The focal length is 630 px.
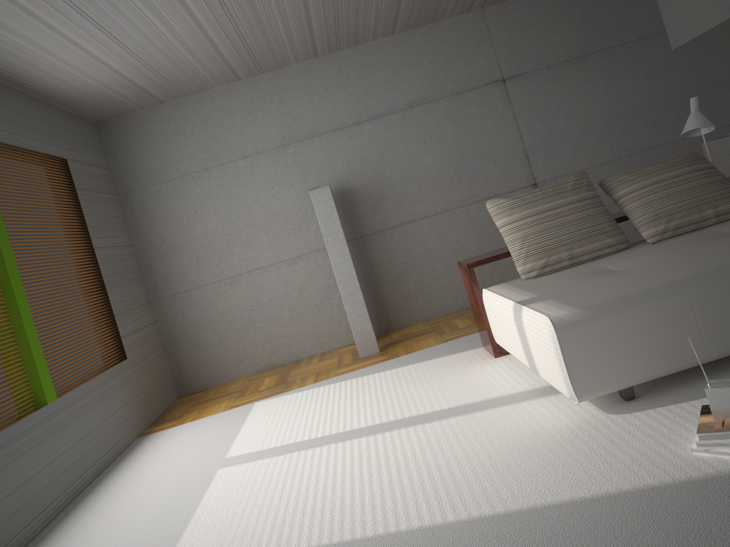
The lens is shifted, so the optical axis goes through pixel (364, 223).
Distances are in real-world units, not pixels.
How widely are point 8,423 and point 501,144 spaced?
5298mm

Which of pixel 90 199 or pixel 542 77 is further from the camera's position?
pixel 542 77

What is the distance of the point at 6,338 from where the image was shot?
169 inches

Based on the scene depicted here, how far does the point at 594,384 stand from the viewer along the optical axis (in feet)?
9.82

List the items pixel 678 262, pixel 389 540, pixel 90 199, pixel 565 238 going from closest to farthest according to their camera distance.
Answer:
1. pixel 389 540
2. pixel 678 262
3. pixel 565 238
4. pixel 90 199

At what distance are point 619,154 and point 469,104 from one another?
177 centimetres

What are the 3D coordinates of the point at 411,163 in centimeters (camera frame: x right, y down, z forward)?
(52, -66, 699)

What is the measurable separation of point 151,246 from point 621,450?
5.53 m

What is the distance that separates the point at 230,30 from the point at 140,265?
2.90 metres

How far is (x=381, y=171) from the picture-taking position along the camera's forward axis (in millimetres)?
6982

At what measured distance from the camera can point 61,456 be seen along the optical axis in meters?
4.27

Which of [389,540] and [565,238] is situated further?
[565,238]

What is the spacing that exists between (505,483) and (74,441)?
327 centimetres

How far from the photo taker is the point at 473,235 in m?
7.00

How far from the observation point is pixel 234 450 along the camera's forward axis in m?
4.28

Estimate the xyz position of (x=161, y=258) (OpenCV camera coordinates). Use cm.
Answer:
(-223, 39, 691)

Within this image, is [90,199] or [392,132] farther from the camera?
[392,132]

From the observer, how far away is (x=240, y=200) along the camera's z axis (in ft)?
22.8

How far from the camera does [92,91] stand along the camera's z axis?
5.88m

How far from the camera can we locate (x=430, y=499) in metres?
2.69

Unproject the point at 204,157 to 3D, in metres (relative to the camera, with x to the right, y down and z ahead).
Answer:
(-1.76, -0.73, 6.94)

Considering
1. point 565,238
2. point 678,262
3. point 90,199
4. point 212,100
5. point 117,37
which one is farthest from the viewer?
point 212,100

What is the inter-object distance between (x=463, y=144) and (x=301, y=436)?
13.0 ft
